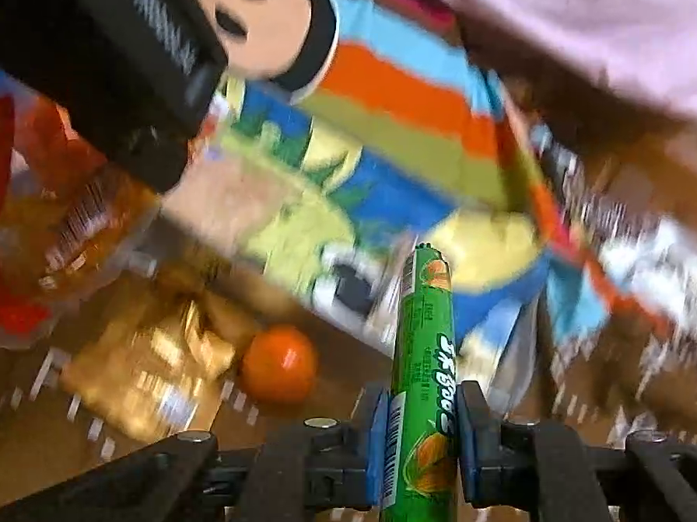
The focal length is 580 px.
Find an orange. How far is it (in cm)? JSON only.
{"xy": [280, 364], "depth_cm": 24.6}
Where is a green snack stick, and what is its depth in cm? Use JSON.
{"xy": [422, 384], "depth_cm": 13.2}
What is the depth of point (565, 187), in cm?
69.3
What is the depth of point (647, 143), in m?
0.834
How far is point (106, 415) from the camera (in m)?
0.191
